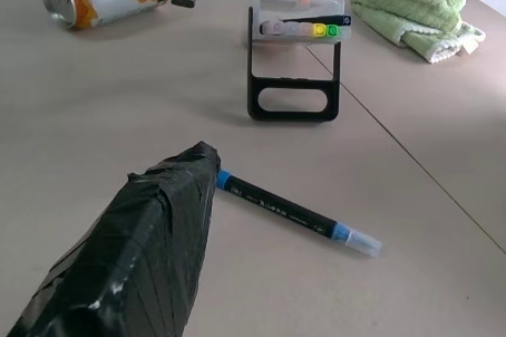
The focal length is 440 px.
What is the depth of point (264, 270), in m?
0.25
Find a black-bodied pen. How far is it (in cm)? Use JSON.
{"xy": [314, 221], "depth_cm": 27.5}
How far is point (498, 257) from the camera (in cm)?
29.0
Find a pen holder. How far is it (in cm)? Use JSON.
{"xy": [280, 20], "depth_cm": 32.4}
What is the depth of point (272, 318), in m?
0.23
